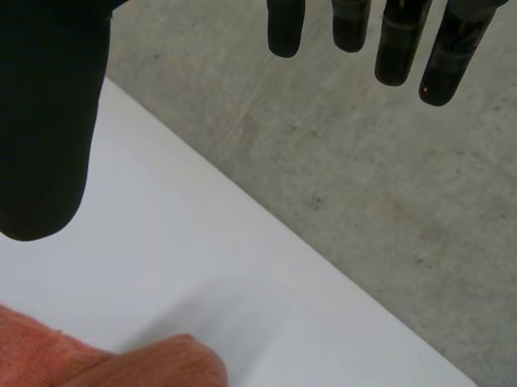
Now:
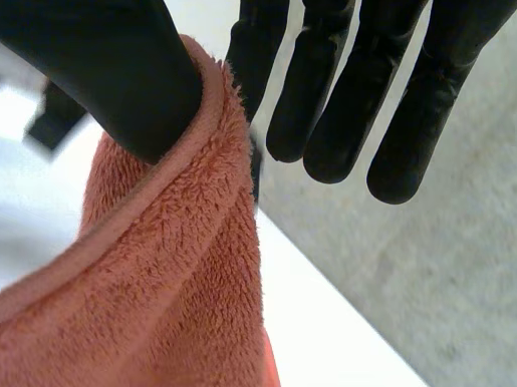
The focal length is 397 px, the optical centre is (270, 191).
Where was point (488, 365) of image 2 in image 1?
[347, 207]
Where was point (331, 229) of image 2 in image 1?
[193, 96]
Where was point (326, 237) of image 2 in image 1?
[189, 105]
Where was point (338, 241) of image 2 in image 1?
[202, 108]
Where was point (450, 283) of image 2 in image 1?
[312, 136]
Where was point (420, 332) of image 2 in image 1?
[287, 188]
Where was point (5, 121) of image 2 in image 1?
out of view
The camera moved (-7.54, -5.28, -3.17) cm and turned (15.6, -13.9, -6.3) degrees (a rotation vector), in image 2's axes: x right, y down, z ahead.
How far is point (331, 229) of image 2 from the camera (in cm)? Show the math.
Match in image 1: (193, 96)
Lens distortion: small
Corrected for the turn = (193, 96) rotated by (-15.6, 13.9, 6.3) degrees = (296, 204)
Disparity in x = 296 - 331 = -35 px
Pixels from centre = 296 - 270 = 26 px
Depth = (focal length * move right - pixels from centre * move ahead) / disparity = (397 * (-7.54) - 26 * (-3.17)) / (-35) = (-2993.38 - (-82.42)) / (-35) = -2910.96 / (-35) = 83.2 cm
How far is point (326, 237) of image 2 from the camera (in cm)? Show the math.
Match in image 1: (189, 105)
Lens distortion: small
Corrected for the turn = (189, 105) rotated by (-15.6, 13.9, 6.3) degrees = (291, 212)
Disparity in x = 291 - 326 = -35 px
Pixels from centre = 291 - 270 = 21 px
Depth = (focal length * move right - pixels from centre * move ahead) / disparity = (397 * (-7.54) - 21 * (-3.17)) / (-35) = (-2993.38 - (-66.57)) / (-35) = -2926.81 / (-35) = 83.6 cm
